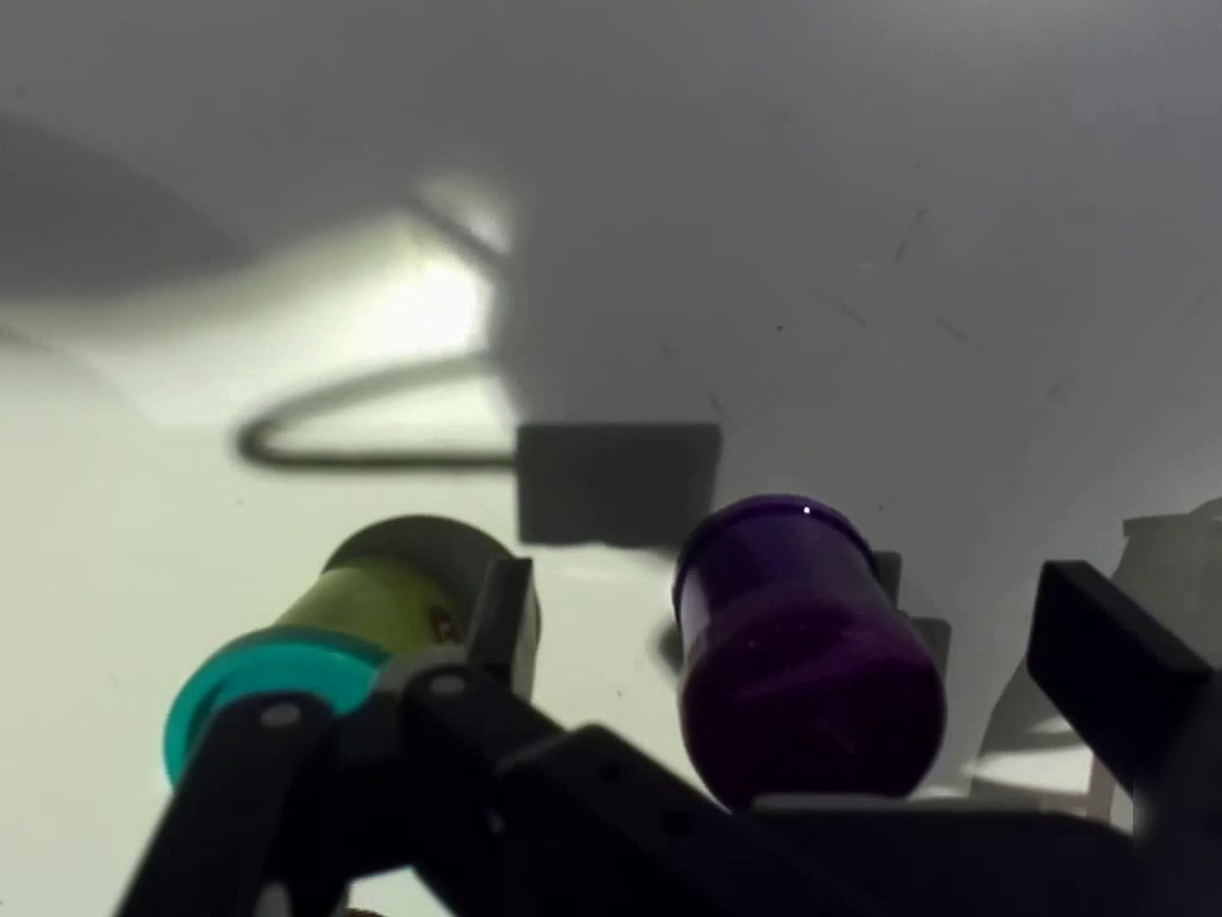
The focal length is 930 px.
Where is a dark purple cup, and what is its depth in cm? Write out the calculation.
Location: (798, 638)
Opposite edges: (683, 656), (923, 639)
Span in pixels = sqrt((923 - 683)**2 + (656 - 639)**2) = 241 px
Physical span ~ 4.0 cm
Distance = focal length * physical span / span in pixels = 930 * 4.0 / 241 = 15.4 cm
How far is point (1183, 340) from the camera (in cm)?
19.0
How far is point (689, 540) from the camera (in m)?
0.206
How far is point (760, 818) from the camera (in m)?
0.094
